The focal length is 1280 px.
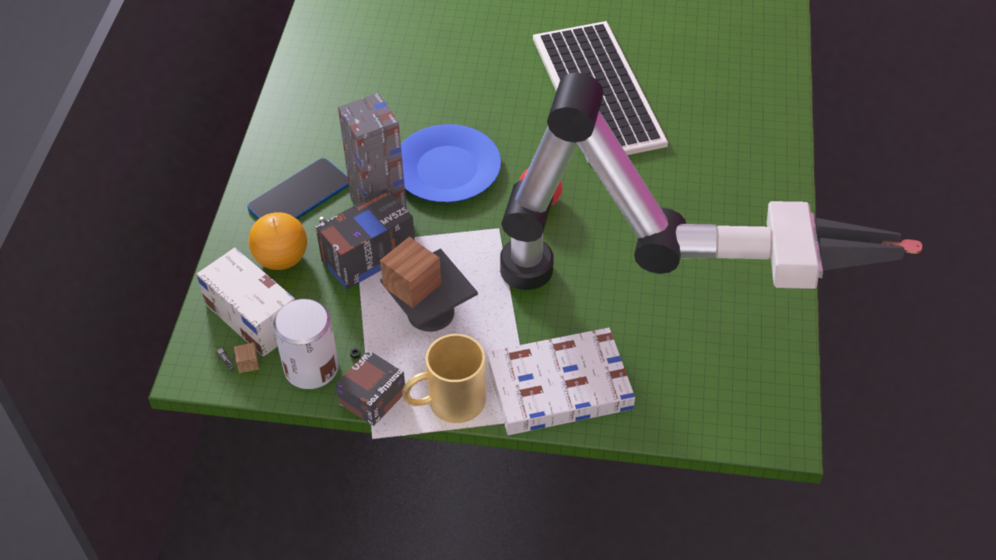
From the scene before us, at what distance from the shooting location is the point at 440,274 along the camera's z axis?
1.726 m

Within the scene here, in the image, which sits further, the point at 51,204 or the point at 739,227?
the point at 51,204

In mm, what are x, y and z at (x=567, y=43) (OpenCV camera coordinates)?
(116, -395, 2128)

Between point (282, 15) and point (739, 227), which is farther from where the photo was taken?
point (282, 15)

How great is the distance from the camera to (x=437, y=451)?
2543mm

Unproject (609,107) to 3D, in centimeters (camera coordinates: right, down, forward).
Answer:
(17.8, -27.4, 203.4)

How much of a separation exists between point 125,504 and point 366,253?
2.461 ft

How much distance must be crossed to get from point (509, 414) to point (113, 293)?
2.518 ft

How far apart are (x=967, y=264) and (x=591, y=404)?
1504mm

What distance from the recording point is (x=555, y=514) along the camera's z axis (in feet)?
8.046

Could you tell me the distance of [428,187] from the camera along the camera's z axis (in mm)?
1938

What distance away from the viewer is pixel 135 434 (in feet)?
7.275

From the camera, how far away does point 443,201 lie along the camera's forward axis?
6.325ft

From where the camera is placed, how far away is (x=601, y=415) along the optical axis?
1.684 m

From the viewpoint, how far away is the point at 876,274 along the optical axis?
9.251 ft

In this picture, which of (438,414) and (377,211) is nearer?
(438,414)

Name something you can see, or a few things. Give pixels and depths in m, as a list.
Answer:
- plate (449, 162): 1.974 m

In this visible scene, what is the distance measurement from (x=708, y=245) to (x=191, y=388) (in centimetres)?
71.1
